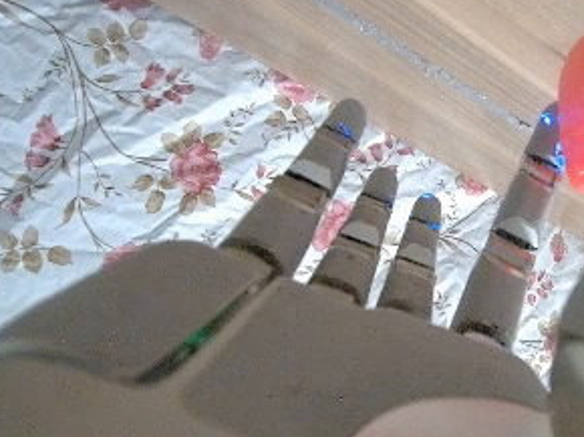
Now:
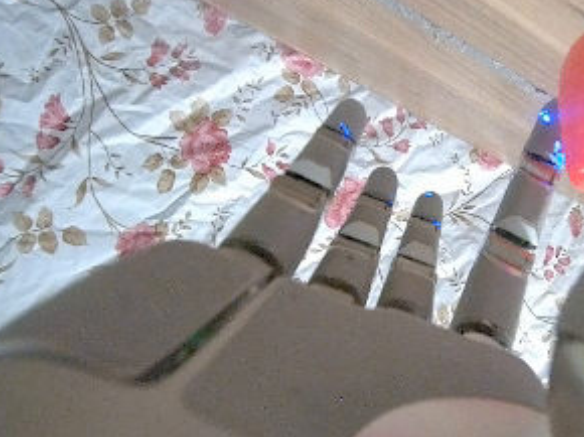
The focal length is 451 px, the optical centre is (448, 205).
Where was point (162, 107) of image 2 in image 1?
[154, 129]
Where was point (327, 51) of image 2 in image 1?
[319, 79]
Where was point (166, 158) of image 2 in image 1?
[156, 178]
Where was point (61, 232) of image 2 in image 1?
[46, 251]
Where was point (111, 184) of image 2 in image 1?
[99, 204]
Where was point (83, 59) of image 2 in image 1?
[77, 81]
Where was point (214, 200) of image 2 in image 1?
[202, 221]
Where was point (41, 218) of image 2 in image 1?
[26, 237]
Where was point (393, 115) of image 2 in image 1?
[382, 141]
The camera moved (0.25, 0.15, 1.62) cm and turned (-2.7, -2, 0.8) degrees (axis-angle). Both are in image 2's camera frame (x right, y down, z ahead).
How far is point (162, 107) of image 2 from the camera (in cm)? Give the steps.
In image 1: (154, 129)
Lens distortion: small, but non-square pixels can throw off triangulation
Depth by eye ≈ 51.6 cm
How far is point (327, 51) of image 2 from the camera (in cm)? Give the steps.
In image 1: (319, 79)
Lens distortion: small, but non-square pixels can throw off triangulation
Depth by eye ≈ 50.9 cm
